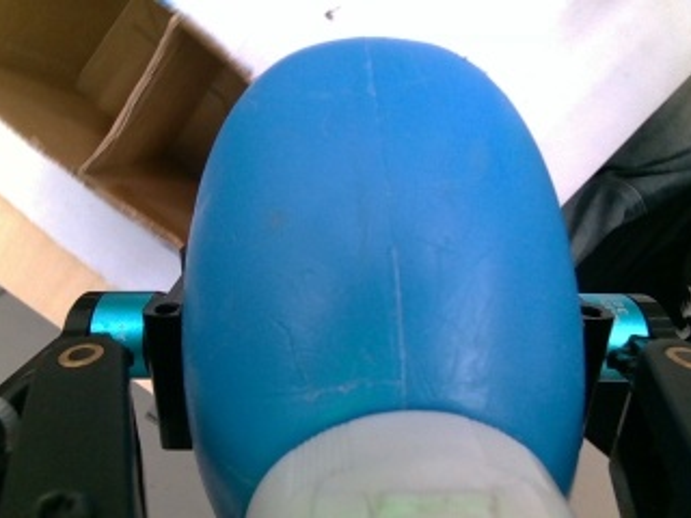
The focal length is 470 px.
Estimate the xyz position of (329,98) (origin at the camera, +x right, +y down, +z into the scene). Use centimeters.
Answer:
(-0.3, -2.7, 7.9)

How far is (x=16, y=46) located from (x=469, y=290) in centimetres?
35.0

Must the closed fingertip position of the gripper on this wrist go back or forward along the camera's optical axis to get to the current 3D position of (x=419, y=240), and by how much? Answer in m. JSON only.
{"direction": "back", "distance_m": 0.044}

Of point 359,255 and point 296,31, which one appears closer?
point 359,255

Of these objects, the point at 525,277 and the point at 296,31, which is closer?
the point at 525,277

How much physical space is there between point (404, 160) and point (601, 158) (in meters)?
0.410

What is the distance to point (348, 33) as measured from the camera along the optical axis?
0.380 m

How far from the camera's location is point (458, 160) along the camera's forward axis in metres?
0.076

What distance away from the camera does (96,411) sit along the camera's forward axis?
6.0 centimetres

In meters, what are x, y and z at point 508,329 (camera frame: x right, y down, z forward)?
(0.023, 0.010, 0.068)

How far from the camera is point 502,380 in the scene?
66 millimetres

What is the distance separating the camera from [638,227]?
0.530 meters

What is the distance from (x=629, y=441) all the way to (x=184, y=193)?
0.318 m

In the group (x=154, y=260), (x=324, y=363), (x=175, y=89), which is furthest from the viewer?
(x=154, y=260)

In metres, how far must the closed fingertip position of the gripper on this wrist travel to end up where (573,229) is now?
0.515

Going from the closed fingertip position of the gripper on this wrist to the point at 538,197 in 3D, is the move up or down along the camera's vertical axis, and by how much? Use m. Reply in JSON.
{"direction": "up", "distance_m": 0.018}

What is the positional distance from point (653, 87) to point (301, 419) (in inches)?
18.16

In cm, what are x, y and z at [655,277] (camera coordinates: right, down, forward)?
(32.1, 1.9, 50.5)

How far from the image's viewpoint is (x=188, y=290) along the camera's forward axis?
0.076 m

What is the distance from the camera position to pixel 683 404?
0.215ft

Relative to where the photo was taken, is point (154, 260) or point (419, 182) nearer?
point (419, 182)

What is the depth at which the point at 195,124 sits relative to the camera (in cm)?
38.3

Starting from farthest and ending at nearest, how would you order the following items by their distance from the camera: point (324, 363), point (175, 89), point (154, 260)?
point (154, 260)
point (175, 89)
point (324, 363)

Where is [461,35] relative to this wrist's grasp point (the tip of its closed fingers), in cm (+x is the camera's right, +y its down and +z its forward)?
(9.1, -18.9, 27.2)

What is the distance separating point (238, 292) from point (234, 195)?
0.017 metres

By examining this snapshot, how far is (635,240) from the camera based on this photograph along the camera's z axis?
1.719 ft

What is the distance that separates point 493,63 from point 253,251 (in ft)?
1.263
